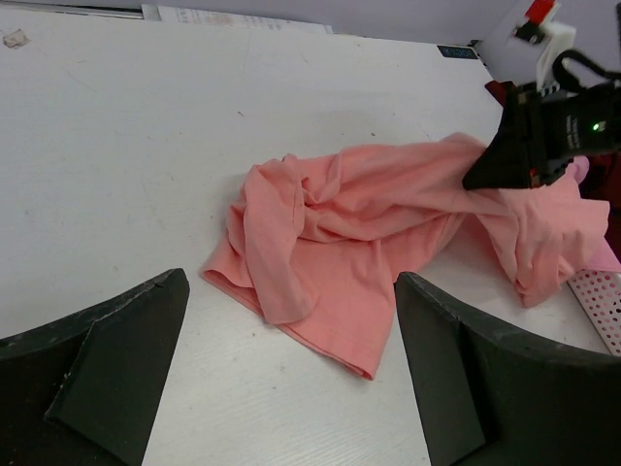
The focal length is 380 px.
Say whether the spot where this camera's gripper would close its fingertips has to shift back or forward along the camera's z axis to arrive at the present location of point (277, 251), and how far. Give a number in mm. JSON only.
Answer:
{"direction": "forward", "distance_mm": 219}

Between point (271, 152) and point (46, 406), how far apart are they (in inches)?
17.66

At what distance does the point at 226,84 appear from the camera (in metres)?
0.520

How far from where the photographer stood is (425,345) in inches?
4.44

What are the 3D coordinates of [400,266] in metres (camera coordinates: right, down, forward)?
(0.120, 0.037, 0.473)

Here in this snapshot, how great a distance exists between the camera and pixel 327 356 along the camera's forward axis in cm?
40.3

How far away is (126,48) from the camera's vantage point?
487 mm

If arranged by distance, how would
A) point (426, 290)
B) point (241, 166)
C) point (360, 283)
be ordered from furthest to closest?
point (241, 166) > point (360, 283) > point (426, 290)

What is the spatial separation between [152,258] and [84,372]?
12.55 inches

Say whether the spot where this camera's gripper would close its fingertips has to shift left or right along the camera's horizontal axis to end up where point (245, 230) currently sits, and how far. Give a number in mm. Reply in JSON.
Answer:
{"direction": "left", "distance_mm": 50}

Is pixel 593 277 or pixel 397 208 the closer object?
pixel 397 208

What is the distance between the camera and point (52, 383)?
0.072 m

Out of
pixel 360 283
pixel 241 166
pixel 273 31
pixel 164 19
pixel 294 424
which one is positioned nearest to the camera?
pixel 294 424

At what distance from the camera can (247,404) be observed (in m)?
0.357

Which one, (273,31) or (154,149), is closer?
(154,149)

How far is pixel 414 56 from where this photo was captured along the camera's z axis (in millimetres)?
725

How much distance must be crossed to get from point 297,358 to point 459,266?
0.900 ft

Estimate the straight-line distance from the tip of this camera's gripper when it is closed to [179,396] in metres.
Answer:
0.251

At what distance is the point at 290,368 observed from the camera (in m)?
0.386

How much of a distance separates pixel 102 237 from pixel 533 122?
0.428m

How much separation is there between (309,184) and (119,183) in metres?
0.206

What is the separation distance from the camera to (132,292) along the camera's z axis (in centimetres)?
11.6

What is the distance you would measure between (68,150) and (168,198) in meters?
0.114

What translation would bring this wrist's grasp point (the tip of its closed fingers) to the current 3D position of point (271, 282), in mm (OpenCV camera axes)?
(-26, 28, 223)

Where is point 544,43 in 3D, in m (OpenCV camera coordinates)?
(0.219, -0.175, 0.342)

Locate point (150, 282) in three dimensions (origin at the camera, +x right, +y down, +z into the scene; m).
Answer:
(-0.051, 0.015, 0.126)

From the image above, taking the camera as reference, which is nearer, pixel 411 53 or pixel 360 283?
pixel 360 283
